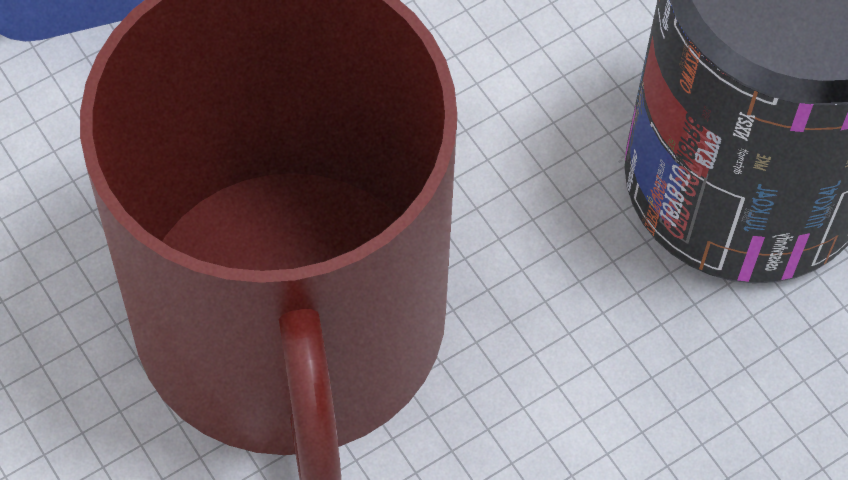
<question>How far does the camera sit from the mug at (277, 187) (inches)? No need to be exact.</question>
<answer>Depth: 24 inches.</answer>
<question>Checking: how far is the spot at (375, 204) from my camera right now (inches)? No need to be exact.</question>
<answer>Close to 23 inches.</answer>
<question>Work out how far the spot at (724, 398) is from the camera's viewpoint. Answer in inches. No need to be exact.</question>
<answer>Depth: 23 inches.</answer>
<question>How far does the spot at (435, 32) lie from the point of view of this shot (inches)? No need to be exact.</question>
<answer>Close to 25 inches.</answer>
<question>Estimate how far from the lens the spot at (301, 261) is. Answer in inches. No need to be exact.</question>
<answer>I'd say 23 inches.</answer>
<question>Guess how far the spot at (533, 196) is from the lens. Answer in inches. No need to be exact.</question>
<answer>Close to 24 inches.</answer>
<question>Tell me how far into the scene the spot at (349, 462) sits, measured from the camera. Answer in inches. No need to be exact.</question>
<answer>Depth: 22 inches.</answer>
